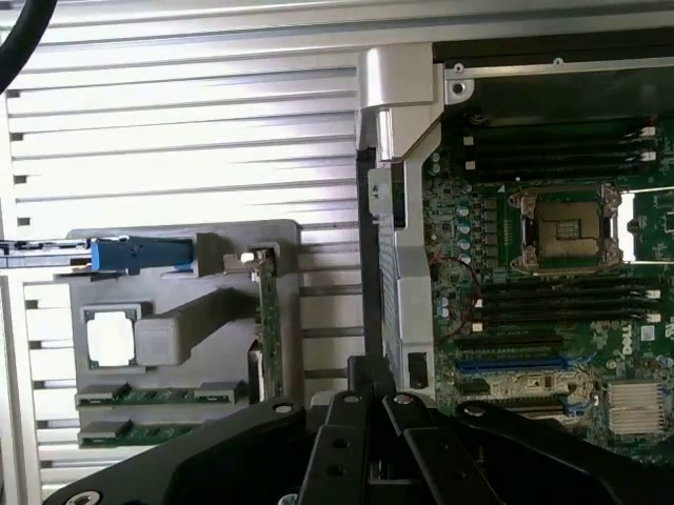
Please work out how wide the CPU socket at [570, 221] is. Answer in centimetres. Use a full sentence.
In reality, the CPU socket at [570, 221] is 7.8 centimetres wide.

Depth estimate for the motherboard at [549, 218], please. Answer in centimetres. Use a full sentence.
The distance from the camera to the motherboard at [549, 218] is 35.4 centimetres.

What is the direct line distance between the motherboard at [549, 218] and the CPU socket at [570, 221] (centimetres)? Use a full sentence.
The direct distance between the motherboard at [549, 218] and the CPU socket at [570, 221] works out to 1.9 centimetres.

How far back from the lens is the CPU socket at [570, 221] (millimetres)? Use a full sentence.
The z-distance from the camera to the CPU socket at [570, 221] is 354 millimetres.

